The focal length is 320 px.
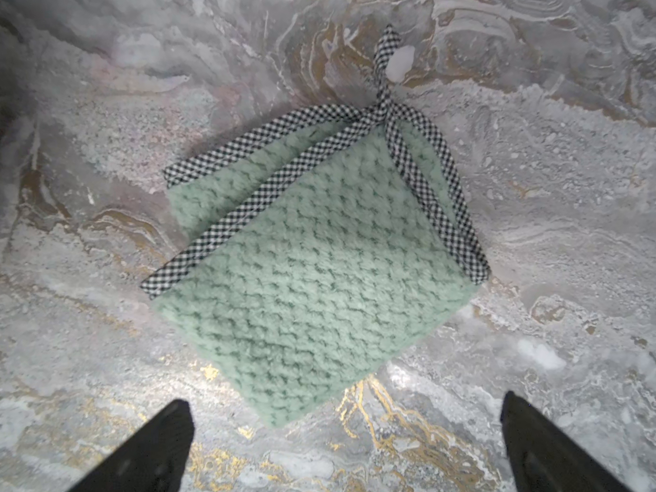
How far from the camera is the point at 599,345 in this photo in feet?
0.605

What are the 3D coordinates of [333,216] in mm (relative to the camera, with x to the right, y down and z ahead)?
(3, -14, 157)

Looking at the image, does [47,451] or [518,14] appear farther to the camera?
[47,451]

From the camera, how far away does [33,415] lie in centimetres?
18.6

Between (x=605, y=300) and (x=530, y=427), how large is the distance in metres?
0.148

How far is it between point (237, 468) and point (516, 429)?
16.2 cm

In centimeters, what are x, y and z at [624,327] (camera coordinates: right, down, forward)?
(18.1, 4.6, 18.3)

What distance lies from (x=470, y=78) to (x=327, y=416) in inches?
7.66

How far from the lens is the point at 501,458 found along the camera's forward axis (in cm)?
19.3

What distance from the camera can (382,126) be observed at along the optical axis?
0.497 ft

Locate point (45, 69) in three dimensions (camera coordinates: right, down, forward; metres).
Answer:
(-0.138, -0.081, 0.165)

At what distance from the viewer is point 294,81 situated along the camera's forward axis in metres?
0.166

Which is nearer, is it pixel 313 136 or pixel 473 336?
pixel 313 136

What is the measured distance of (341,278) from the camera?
0.534 feet

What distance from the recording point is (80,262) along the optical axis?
17.6 centimetres

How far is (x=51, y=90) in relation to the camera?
0.166 m

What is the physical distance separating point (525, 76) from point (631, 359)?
0.173 m

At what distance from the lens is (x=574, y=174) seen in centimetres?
17.2

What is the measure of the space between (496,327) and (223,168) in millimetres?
171

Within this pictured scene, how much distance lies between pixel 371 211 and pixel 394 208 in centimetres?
1.1
